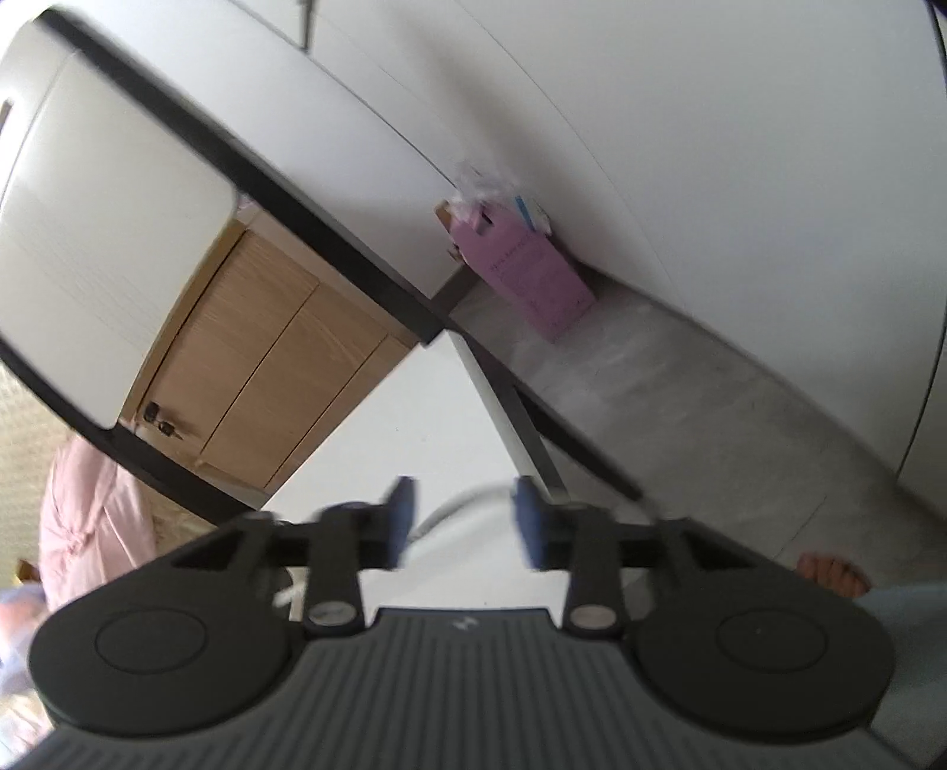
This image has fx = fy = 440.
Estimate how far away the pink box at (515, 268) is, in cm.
78.5
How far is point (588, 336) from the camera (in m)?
0.819
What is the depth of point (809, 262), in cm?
23.3
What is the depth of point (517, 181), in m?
0.650
